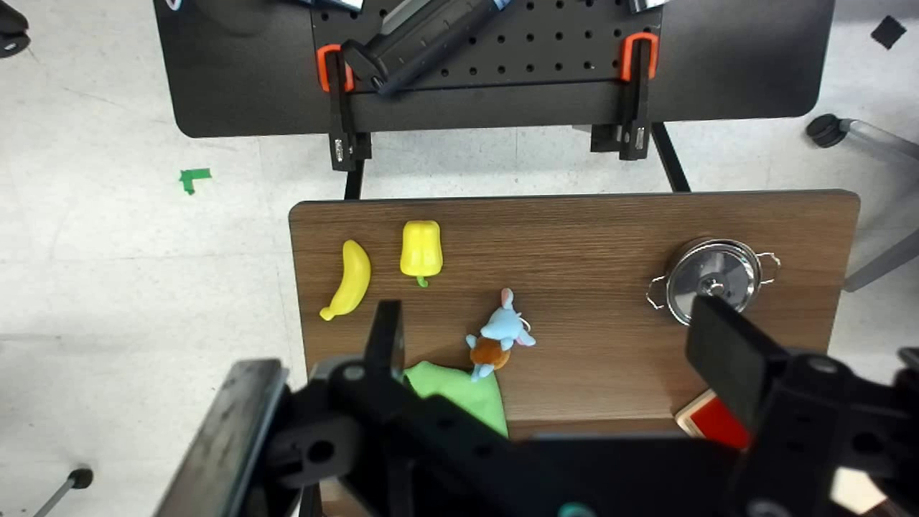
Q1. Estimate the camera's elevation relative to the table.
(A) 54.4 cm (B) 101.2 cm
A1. A

